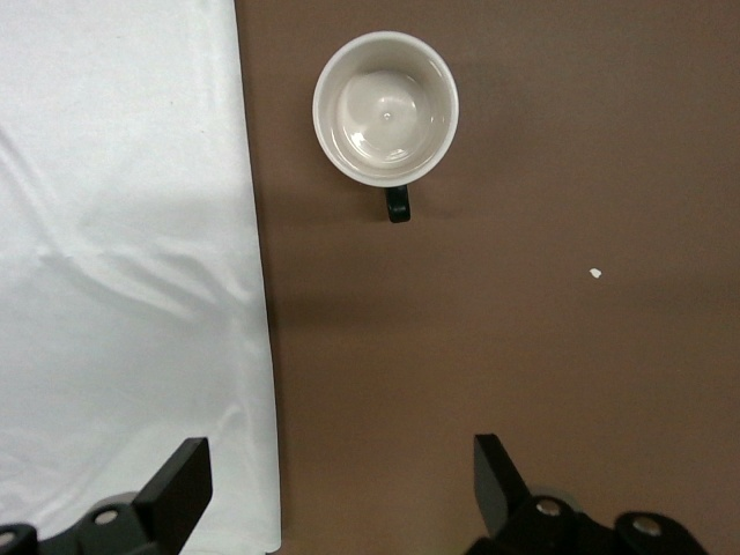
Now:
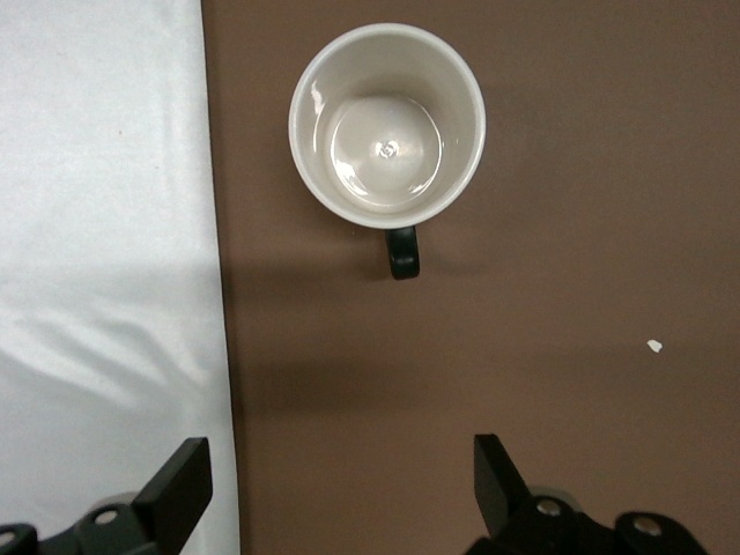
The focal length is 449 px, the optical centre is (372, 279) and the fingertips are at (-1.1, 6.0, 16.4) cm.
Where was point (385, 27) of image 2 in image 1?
[383, 33]
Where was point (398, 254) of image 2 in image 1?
[394, 205]
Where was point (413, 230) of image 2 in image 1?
[405, 187]
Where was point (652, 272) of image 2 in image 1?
[596, 214]
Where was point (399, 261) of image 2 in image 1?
[395, 210]
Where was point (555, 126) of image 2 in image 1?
[523, 96]
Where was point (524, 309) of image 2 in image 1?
[494, 245]
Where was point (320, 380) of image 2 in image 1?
[336, 301]
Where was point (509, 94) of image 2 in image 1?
[486, 69]
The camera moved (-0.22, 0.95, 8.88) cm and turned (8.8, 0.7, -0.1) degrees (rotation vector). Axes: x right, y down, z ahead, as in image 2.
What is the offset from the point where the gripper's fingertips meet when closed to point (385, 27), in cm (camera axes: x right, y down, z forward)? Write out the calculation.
Same point in image 1: (383, 33)
Lens distortion: small
Corrected for the turn = (383, 33) rotated by (-8.8, -0.7, 0.1) degrees = (377, 116)
Shift in y = 116 - 27 = 89 px
Pixels from centre = 116 - 279 = -163 px
Depth = (focal length × move down - pixels from centre × move ahead) / shift = (449 × 0.95 - (-163) × 8.88) / 89 = (426.55 - (-1447.44)) / 89 = 1873.99 / 89 = 21.1 cm
Right of the camera ≈ 0.6 cm
Down from the camera ≈ -12.0 cm
From the fingertips = (right, down, depth) - fingertips = (0.6, -12.0, 21.1) - (-1.1, 6.0, 16.4) = (1.7, -18.0, 4.7) cm
Between the fingers? no
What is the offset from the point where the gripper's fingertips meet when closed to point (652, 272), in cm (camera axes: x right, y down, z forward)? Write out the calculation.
Same point in image 1: (596, 214)
Lens distortion: small
Corrected for the turn = (596, 214) rotated by (-8.8, -0.7, 0.1) degrees = (587, 284)
Shift in x = 587 - 652 = -65 px
Pixels from centre = 587 - 372 = 215 px
Depth = (focal length × move right - pixels from centre × move ahead) / shift = (449 × (-0.22) - 215 × 8.88) / (-65) = (-98.78 - 1909.2) / (-65) = -2007.98 / (-65) = 30.9 cm
Right of the camera ≈ 19.5 cm
Down from the camera ≈ -0.5 cm
From the fingertips = (right, down, depth) - fingertips = (19.5, -0.5, 30.9) - (-1.1, 6.0, 16.4) = (20.6, -6.5, 14.5) cm
Between the fingers? no
